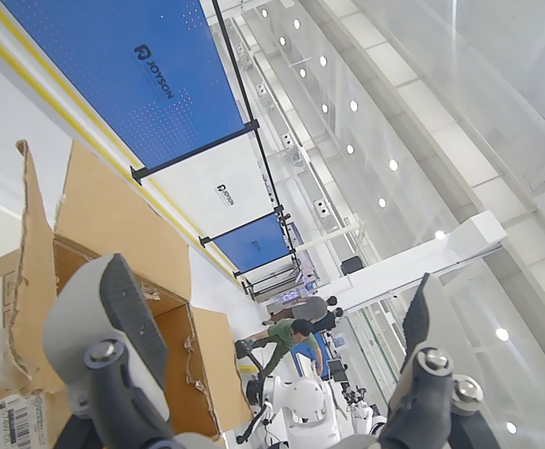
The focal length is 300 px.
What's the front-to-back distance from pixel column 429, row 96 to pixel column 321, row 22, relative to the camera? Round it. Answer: Roughly 1.9 meters
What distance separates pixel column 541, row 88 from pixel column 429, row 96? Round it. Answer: Roughly 2.1 meters
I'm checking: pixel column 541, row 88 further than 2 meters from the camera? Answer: Yes
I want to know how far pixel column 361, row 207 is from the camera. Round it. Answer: Roughly 8.2 meters
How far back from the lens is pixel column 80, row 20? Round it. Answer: Roughly 1.7 meters
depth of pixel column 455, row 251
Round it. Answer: Roughly 5.7 meters
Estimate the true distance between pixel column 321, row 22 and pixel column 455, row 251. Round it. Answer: Roughly 6.7 meters
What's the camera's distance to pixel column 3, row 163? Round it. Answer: Roughly 1.3 meters
